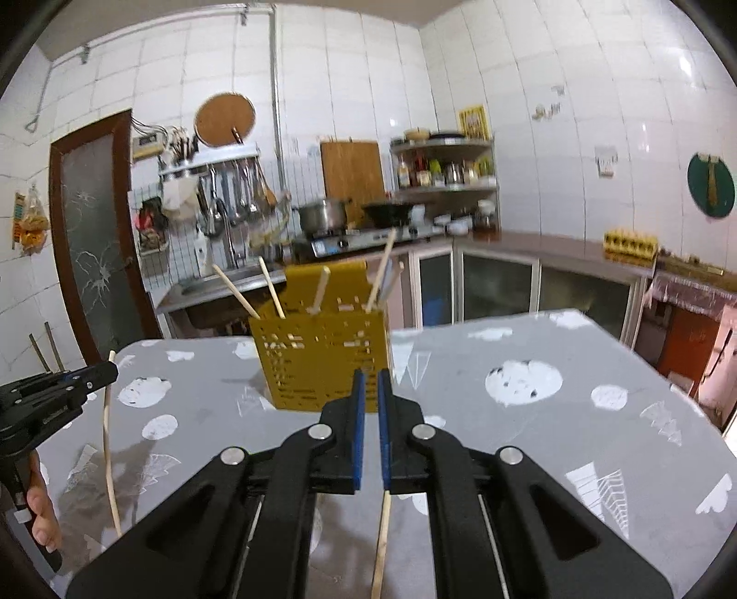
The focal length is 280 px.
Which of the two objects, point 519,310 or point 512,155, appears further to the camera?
point 512,155

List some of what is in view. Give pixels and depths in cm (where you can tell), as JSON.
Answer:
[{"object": "egg tray", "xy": [631, 244]}, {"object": "thinner chopstick", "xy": [381, 544], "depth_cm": 16.1}]

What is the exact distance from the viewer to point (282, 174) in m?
1.483

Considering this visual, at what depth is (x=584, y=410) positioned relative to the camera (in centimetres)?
24.8

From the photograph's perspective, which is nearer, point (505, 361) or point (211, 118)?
point (505, 361)

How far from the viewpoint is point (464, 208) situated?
202.2 cm

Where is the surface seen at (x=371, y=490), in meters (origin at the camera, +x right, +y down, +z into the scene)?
(0.002, 0.169, 0.217)

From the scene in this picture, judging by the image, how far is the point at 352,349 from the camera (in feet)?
0.975

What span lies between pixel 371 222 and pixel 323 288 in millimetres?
1446

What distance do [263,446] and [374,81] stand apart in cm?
228.3

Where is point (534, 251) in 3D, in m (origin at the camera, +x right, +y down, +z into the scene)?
(0.749, -0.235, 1.124)

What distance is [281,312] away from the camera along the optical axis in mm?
355

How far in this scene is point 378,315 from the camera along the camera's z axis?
28.3 centimetres

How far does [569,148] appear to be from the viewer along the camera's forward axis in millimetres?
1192

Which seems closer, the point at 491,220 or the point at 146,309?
the point at 146,309

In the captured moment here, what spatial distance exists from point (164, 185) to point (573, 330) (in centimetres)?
168.6

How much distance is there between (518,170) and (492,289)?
887 millimetres

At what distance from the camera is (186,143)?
111.9 cm
